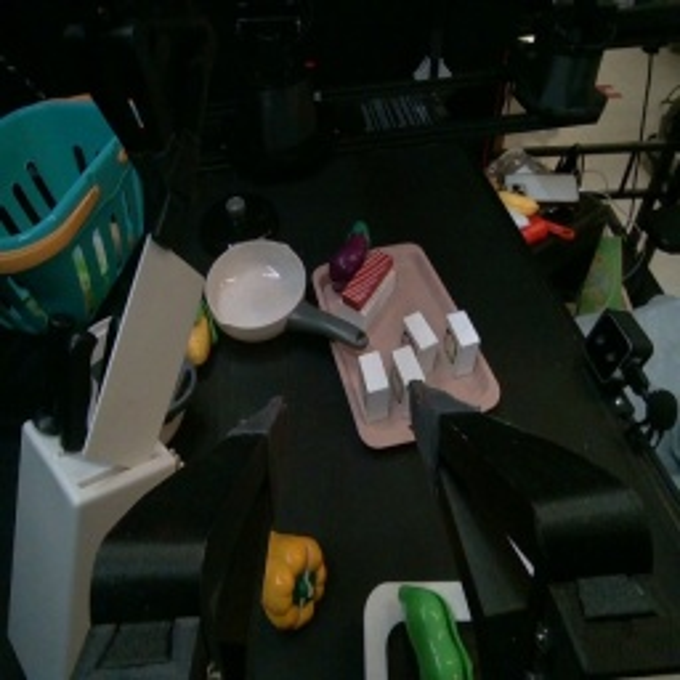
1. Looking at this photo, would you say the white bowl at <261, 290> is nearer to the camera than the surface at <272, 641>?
no
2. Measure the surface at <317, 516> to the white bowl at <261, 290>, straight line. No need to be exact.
Best guess: 9 inches.
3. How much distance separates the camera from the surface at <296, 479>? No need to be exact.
About 15 inches from the camera.
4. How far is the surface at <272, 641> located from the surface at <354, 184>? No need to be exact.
~20 inches
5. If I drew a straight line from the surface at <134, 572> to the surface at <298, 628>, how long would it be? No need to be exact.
roughly 11 inches
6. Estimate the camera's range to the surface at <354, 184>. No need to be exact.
26 inches, roughly.
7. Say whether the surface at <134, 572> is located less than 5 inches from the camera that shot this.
yes
